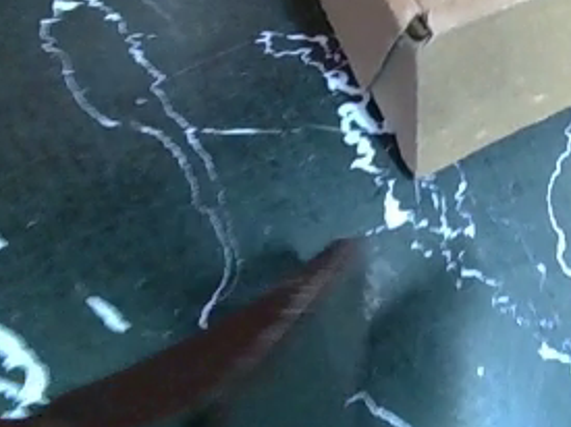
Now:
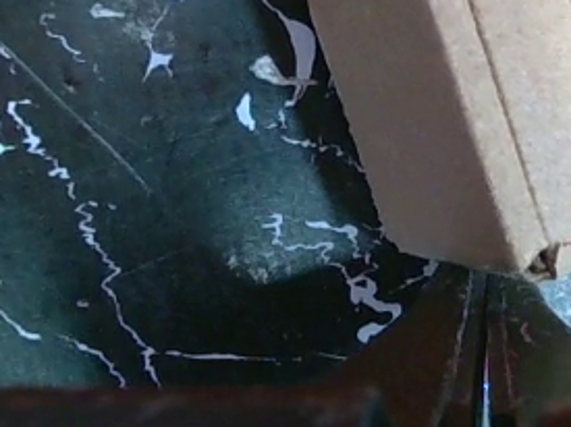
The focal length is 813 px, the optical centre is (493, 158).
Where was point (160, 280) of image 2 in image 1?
[191, 82]
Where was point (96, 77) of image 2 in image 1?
out of view
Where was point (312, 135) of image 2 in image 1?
out of view
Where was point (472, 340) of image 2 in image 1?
on the gripper
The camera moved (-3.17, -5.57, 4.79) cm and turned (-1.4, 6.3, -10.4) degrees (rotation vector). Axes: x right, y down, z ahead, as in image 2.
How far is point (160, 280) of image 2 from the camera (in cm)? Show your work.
In image 1: (191, 82)
Lens distortion: small
With the camera's turn undone = (191, 82) rotated by (1.4, -6.3, 10.4) degrees = (106, -7)
Parallax in y = -7 - 280 = -287 px
Pixels from centre = -7 - 158 = -165 px
Depth = (focal length × move down - pixels from centre × move ahead) / parallax = (813 × (-5.57) - (-165) × 4.79) / (-287) = (-4528.41 - (-790.35)) / (-287) = -3738.06 / (-287) = 13.0 cm
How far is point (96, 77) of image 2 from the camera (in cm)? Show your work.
In image 1: out of view, so can't triangulate
Depth ≈ 12.7 cm
